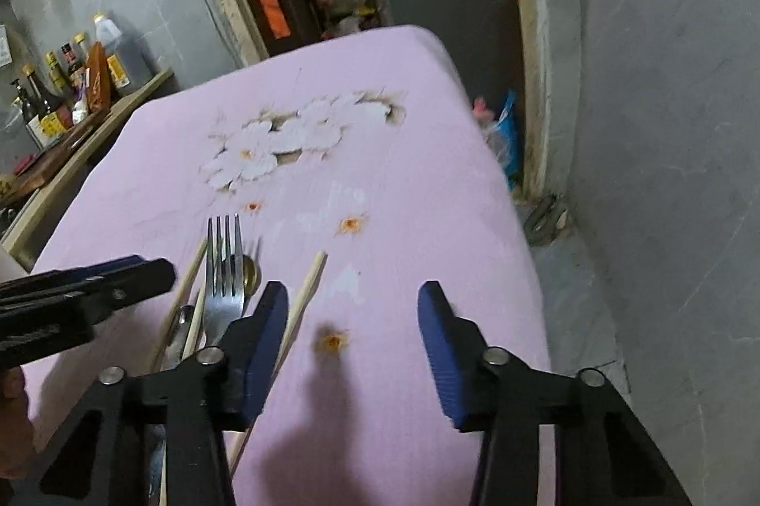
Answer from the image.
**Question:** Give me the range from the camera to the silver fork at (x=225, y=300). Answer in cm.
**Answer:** Approximately 16.5 centimetres

